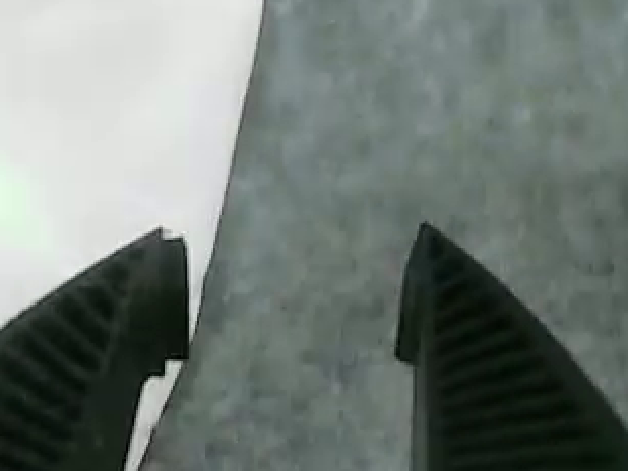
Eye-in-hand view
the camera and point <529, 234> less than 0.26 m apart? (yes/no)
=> yes
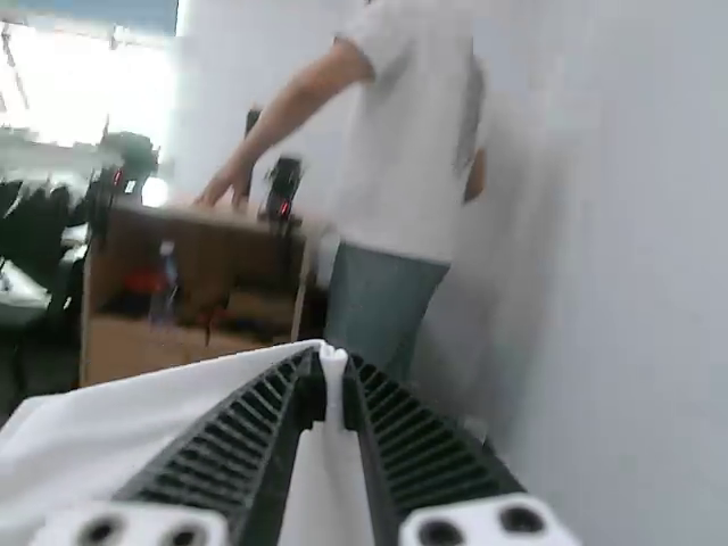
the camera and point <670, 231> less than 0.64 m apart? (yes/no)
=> no
